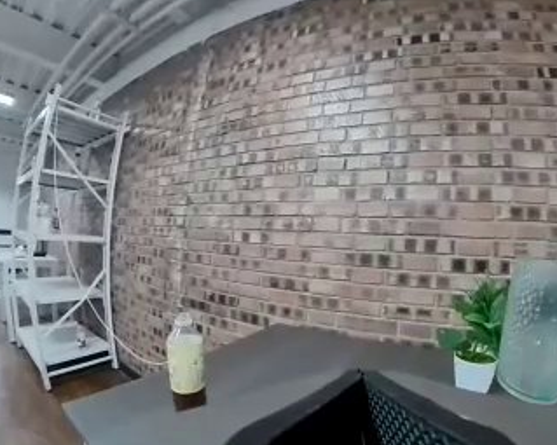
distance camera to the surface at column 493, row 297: 43.2 centimeters
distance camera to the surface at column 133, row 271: 176.3 centimeters
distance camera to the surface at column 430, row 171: 77.4 centimeters
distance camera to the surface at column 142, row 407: 47.8 centimeters
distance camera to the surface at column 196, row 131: 148.8 centimeters
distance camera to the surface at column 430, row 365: 59.8 centimeters
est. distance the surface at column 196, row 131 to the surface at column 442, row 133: 125.5 centimeters
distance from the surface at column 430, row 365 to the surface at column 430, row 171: 62.5 centimeters
